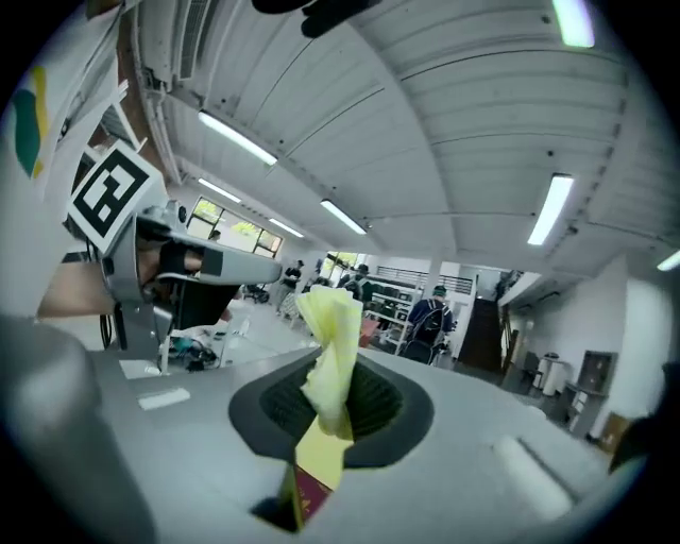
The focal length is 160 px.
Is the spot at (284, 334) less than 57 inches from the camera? no
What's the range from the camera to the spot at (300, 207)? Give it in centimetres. around 356 centimetres
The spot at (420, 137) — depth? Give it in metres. around 1.07 metres
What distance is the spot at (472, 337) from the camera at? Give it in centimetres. around 372 centimetres
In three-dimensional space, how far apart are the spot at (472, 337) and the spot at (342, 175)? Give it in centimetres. around 546 centimetres
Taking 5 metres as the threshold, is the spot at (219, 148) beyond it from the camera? no
